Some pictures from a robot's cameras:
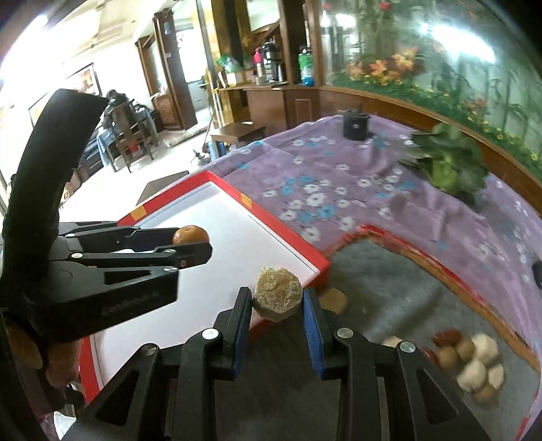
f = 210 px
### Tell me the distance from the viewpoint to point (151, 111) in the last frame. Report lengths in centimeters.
317.0 centimeters

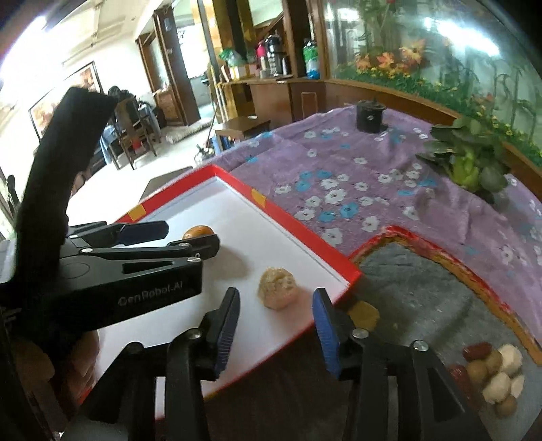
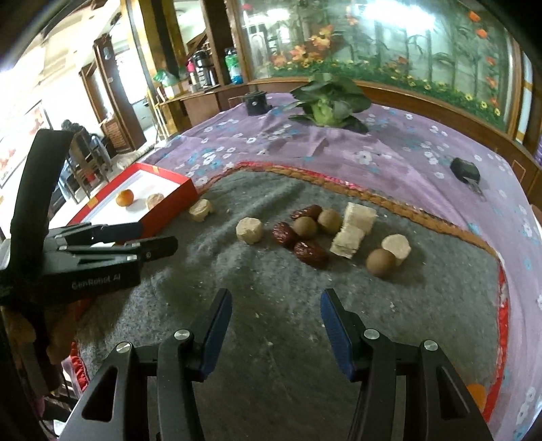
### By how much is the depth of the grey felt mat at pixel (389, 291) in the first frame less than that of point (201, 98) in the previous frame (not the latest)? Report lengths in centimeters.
317.4 centimeters

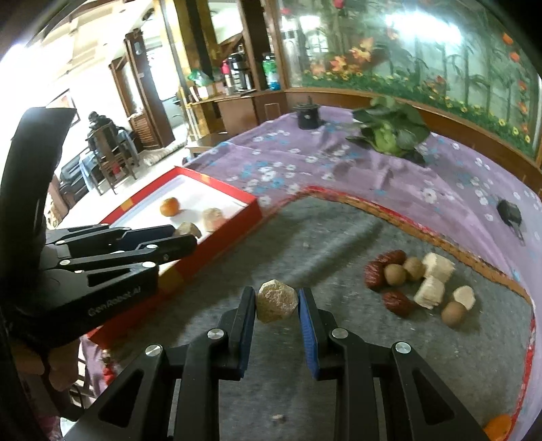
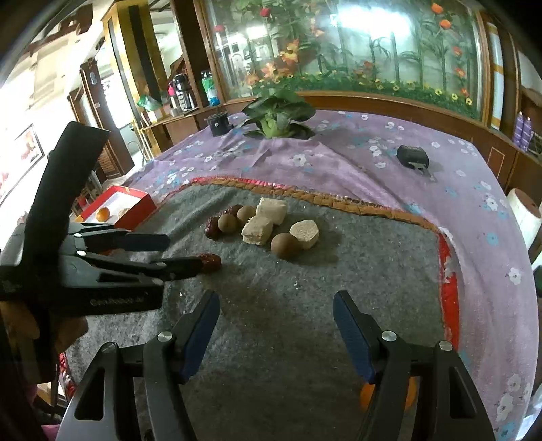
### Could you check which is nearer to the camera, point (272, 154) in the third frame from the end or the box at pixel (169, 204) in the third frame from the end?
the box at pixel (169, 204) in the third frame from the end

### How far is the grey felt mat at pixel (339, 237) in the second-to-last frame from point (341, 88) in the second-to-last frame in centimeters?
130.2 centimeters

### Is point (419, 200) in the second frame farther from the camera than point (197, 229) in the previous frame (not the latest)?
yep

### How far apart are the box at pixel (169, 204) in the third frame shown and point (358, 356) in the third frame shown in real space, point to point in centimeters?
25.7 centimeters

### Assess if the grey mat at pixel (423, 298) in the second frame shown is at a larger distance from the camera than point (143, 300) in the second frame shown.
yep

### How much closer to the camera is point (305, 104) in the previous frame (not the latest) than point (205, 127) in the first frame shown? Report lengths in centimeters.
241.7 centimeters

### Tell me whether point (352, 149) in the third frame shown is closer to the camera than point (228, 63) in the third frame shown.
yep

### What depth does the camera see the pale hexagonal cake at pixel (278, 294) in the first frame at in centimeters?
11.3 centimeters

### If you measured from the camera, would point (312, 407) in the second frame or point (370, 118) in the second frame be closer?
point (312, 407) in the second frame

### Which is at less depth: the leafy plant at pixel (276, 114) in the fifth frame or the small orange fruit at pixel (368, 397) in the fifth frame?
the small orange fruit

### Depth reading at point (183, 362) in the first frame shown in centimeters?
6.0 centimeters

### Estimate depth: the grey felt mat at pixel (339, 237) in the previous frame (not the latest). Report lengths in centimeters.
21.6 centimeters

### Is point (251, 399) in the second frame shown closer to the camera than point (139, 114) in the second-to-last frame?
yep

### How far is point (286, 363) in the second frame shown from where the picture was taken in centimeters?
13.3 centimeters

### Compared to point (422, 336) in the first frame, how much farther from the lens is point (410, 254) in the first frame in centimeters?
4.9 centimeters

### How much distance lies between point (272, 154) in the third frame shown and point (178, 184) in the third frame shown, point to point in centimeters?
15.6 centimeters

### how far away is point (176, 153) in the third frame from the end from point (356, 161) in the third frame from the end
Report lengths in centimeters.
37.9 centimeters

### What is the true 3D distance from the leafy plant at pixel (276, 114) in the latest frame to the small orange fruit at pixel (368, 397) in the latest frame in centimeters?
44.5 centimeters

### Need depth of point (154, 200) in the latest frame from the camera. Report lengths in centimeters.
34.2 centimeters

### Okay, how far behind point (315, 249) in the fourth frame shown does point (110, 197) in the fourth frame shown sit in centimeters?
208.1 centimeters

